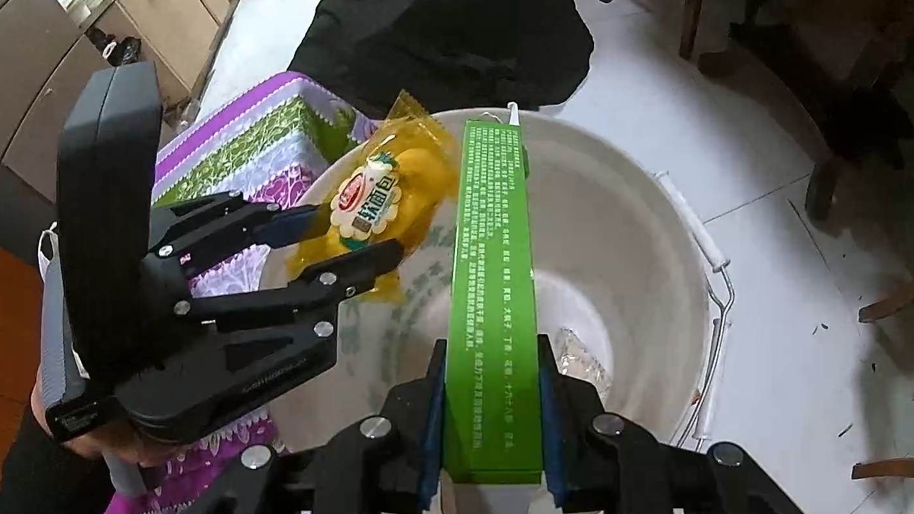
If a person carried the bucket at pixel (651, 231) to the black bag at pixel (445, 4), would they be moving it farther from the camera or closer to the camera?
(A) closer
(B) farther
(B)
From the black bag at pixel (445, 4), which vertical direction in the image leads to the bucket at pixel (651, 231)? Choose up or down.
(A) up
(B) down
(B)
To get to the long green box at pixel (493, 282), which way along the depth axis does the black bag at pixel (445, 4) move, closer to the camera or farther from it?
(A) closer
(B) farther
(A)
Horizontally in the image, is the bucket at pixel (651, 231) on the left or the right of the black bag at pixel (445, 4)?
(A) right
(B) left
(A)
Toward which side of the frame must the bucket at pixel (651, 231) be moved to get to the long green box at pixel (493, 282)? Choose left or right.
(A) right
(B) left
(B)
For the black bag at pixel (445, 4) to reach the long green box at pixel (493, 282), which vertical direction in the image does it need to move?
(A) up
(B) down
(B)
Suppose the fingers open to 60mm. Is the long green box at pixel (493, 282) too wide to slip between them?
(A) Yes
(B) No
(B)
